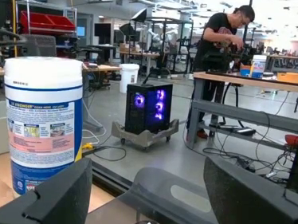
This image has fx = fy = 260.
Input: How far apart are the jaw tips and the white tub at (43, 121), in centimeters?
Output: 26.5 centimeters
